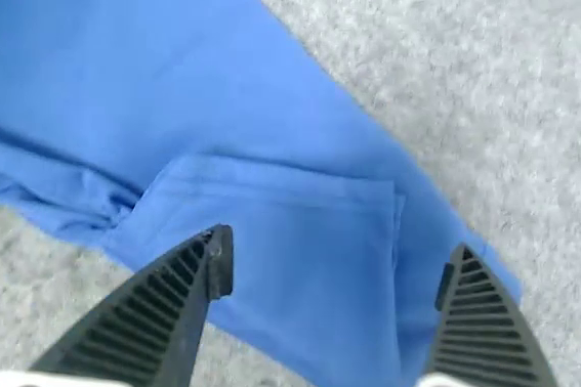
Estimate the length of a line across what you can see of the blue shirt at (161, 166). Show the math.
Real size ~ 13.1 cm
Opposite edges: (81, 244), (294, 40)
Size in pixels = sqrt((294 - 81)**2 + (244 - 40)**2) = 295 px
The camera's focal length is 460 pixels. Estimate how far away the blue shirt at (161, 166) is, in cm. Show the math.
Depth = focal length * real size / size in pixels = 460 * 13.1 / 295 = 20.4 cm
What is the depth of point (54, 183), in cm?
18.7
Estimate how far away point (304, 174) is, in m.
0.206
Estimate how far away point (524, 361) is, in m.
0.081
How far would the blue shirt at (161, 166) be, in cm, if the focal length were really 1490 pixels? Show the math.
Depth = focal length * real size / size in pixels = 1490 * 13.1 / 295 = 66.2 cm
